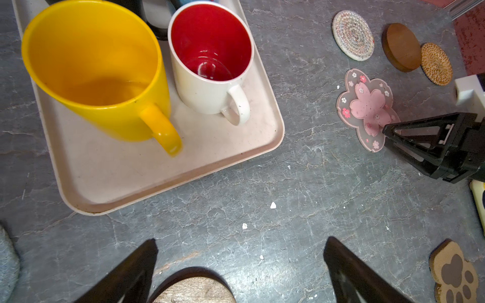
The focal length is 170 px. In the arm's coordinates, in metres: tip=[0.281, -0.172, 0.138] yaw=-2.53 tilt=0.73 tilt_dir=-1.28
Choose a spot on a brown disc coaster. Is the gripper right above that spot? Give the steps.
Brown disc coaster: at (194, 289)
Where the gripper would land: (210, 216)
Offset right in the image ≈ -0.017 m
Offset up in the image ≈ -0.071 m
Image right, in the arm's axes = (cos(yaw), sin(yaw)) = (cos(-2.53), sin(-2.53)) = (-0.819, -0.574)
Image up, in the arm's axes = (-sin(yaw), cos(yaw)) = (0.574, -0.819)
Move = offset right × image right + offset up × image up = -0.017 × (-0.819, -0.574) + (-0.071) × (0.574, -0.819) = (-0.027, 0.068) m
Goal = tip + move = (0.281, -0.172) + (-0.027, 0.068) = (0.254, -0.104) m
Length of the move = √((-0.027)² + 0.068²) = 0.073 m
Lined up (within 0.02 m)? 0.073 ≥ 0.02, so no
